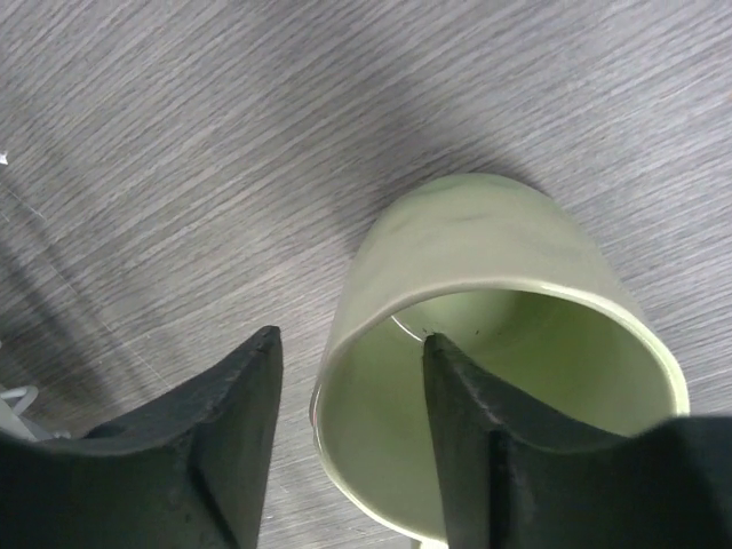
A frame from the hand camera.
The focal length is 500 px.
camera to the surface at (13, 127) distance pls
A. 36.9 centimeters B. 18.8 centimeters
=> B. 18.8 centimeters
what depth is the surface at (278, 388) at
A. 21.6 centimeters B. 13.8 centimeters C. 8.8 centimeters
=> B. 13.8 centimeters
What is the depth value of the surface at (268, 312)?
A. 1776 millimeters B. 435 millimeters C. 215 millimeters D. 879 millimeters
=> C. 215 millimeters
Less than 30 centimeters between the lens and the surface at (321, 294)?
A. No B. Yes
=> B. Yes
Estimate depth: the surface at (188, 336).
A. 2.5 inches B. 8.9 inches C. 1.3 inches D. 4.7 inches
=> B. 8.9 inches
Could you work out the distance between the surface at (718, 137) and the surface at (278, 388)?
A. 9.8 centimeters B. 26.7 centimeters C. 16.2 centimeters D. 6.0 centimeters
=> C. 16.2 centimeters
